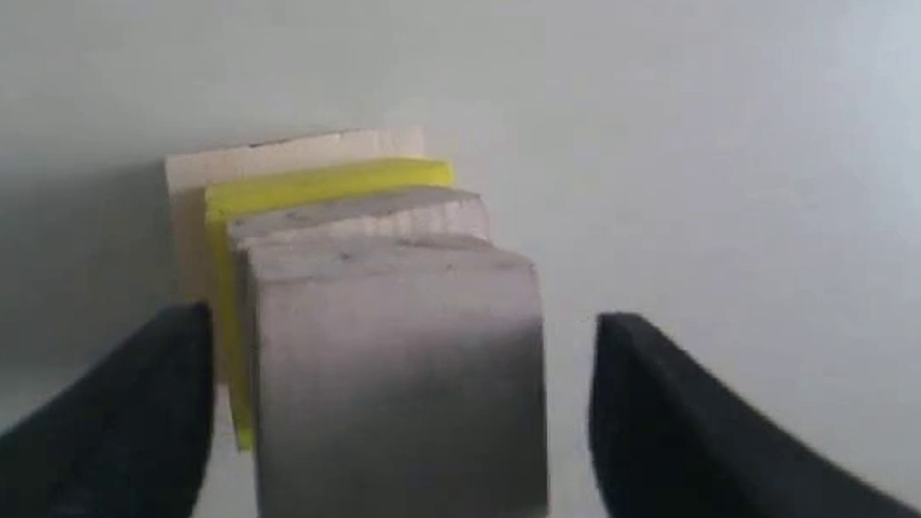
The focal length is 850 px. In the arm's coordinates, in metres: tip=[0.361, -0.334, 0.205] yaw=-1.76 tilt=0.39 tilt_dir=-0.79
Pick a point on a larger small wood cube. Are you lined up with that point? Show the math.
Larger small wood cube: pixel (397, 361)
Spot straight below the gripper: (415, 372)
Gap right in the image ≈ -0.004 m
Gap up in the image ≈ 0.003 m
Image right, in the arm's axes = (cos(yaw), sin(yaw)) = (cos(-1.76), sin(-1.76)) = (-0.188, -0.982)
Image up, in the arm's axes = (-sin(yaw), cos(yaw)) = (0.982, -0.188)
Move = gap right * image right + gap up * image up = -0.004 * (-0.188, -0.982) + 0.003 * (0.982, -0.188) = (0.004, 0.003) m
New position = tip + move = (0.361, -0.334) + (0.004, 0.003) = (0.365, -0.331) m
Distance to move = sqrt(0.004^2 + 0.003^2) = 0.005 m
Lined up (within 0.02 m)? 0.005 < 0.02, so yes
